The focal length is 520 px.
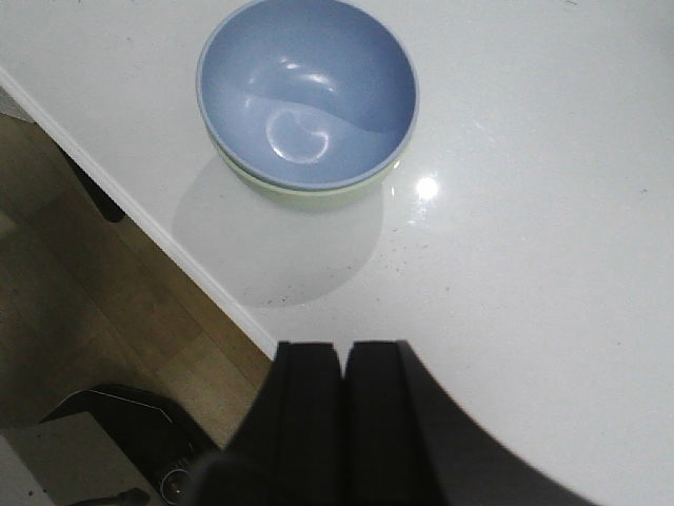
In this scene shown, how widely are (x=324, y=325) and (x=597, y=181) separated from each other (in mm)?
232

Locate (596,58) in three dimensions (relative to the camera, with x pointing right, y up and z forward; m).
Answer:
(0.223, 0.154, 0.444)

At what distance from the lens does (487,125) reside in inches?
16.04

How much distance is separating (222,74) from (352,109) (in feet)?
0.309

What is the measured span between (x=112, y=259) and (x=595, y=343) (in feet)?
3.594

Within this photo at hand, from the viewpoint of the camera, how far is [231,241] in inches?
13.94

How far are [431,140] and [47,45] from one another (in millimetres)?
314

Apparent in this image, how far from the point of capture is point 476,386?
1.054 ft

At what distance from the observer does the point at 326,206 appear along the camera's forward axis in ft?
1.088

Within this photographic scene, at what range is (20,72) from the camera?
1.333 feet

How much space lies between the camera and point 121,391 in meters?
1.027

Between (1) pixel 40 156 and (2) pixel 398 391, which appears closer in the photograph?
(2) pixel 398 391

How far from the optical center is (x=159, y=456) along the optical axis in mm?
917

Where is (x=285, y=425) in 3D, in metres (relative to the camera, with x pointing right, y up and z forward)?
(-0.008, -0.030, 0.084)

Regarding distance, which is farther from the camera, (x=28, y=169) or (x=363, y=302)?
(x=28, y=169)

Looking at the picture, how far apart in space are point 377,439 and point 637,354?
0.316 m

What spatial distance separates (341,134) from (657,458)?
0.936 ft

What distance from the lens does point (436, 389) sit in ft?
0.304

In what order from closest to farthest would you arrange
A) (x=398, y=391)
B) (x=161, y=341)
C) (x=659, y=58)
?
(x=398, y=391) < (x=659, y=58) < (x=161, y=341)

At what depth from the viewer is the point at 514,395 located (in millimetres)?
320

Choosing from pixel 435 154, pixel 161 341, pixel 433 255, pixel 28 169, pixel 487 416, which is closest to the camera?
pixel 487 416

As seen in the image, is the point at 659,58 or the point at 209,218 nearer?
the point at 209,218

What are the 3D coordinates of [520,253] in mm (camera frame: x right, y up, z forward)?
(130, -9, 361)
